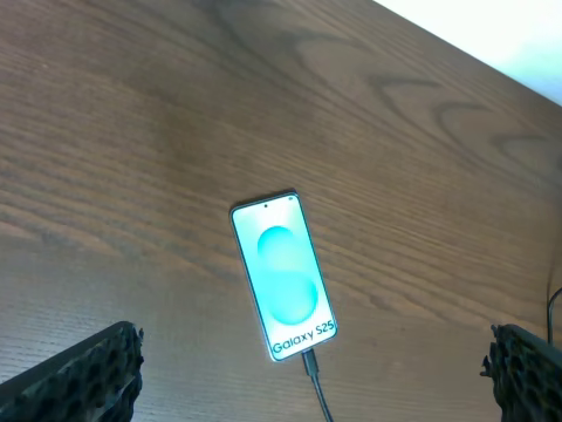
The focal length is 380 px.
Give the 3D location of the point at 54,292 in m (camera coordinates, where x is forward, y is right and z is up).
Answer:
(0.306, -0.173, -0.062)

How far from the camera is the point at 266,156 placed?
1.235 feet

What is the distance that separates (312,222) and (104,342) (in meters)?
0.304

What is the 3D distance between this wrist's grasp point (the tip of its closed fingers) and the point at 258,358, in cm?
27.6

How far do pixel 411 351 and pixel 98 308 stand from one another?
0.311 meters

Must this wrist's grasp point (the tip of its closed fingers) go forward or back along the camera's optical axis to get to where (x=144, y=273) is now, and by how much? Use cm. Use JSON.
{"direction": "forward", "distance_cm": 23.3}

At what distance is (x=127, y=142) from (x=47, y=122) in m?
0.059

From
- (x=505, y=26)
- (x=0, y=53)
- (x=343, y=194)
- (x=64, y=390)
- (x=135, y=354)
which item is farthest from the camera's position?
(x=505, y=26)

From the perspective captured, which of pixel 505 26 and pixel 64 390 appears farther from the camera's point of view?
pixel 505 26

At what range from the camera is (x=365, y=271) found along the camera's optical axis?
1.306 ft

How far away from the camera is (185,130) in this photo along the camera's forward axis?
0.353 metres

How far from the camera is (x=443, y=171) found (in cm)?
45.0

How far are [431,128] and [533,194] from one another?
192 millimetres

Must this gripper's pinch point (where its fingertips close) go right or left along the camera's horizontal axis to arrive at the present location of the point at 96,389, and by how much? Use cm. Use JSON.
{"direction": "left", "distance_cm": 4.8}

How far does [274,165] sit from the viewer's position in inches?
14.89

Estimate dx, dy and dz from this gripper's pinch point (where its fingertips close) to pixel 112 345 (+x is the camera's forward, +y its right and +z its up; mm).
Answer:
(-3, -47, 2)

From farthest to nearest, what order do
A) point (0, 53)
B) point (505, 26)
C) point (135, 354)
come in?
point (505, 26) → point (0, 53) → point (135, 354)

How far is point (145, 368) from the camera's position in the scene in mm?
320

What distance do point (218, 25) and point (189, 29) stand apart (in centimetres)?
2.9

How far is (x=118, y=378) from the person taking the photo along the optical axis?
0.095m

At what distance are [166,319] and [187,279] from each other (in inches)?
1.44

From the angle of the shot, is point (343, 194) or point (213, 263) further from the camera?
point (343, 194)

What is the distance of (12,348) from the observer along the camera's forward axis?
29.3 cm

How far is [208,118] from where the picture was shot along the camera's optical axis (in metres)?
0.362

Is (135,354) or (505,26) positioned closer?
(135,354)

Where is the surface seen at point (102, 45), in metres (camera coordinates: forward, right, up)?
(0.339, -0.152, 0.142)

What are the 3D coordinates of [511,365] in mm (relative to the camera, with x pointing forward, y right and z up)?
(84, 54, -36)
